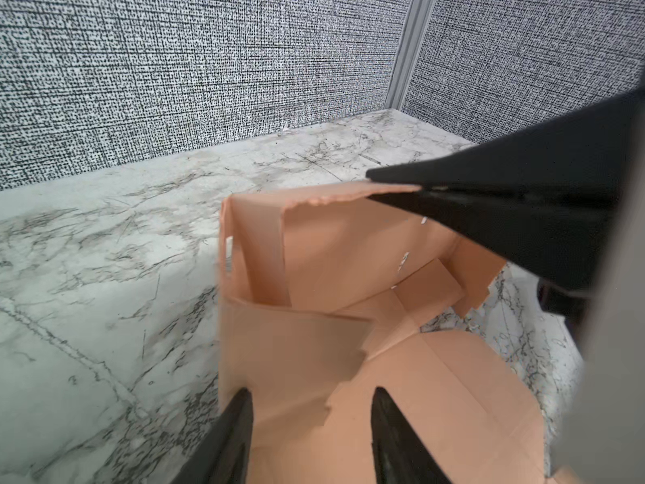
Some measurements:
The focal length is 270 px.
(1) How far off is pixel (149, 401) from whoever took this picture? Roughly is fine.
Solution: approx. 0.15 metres
(2) Is pixel (216, 28) located more distant from the camera compared to pixel (388, 148)? Write 1 for yes and 0 for no.
Solution: 0
(3) How far is pixel (295, 32) to pixel (302, 151)? Roughly is fine.
Solution: approx. 0.20 metres
(4) I want to know how far pixel (295, 32) is from the camera. Roughly is fine.
Solution: approx. 0.46 metres
